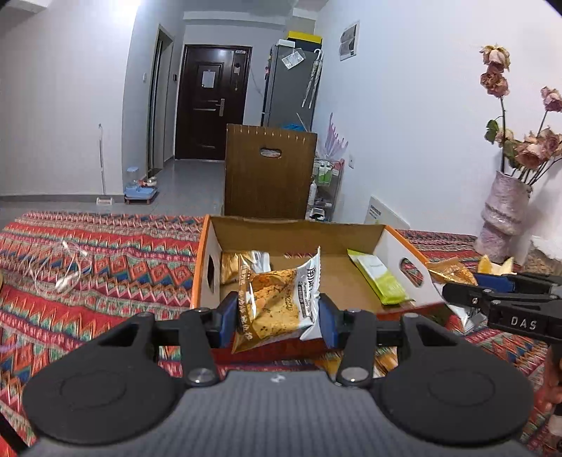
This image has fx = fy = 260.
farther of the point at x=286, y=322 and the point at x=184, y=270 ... the point at x=184, y=270
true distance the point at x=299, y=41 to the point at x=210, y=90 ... 2.1 m
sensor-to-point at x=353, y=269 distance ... 0.4 m
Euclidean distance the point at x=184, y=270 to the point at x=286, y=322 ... 0.3 m
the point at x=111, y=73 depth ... 1.8 m
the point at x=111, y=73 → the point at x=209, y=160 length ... 2.7 m
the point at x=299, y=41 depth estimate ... 2.4 m
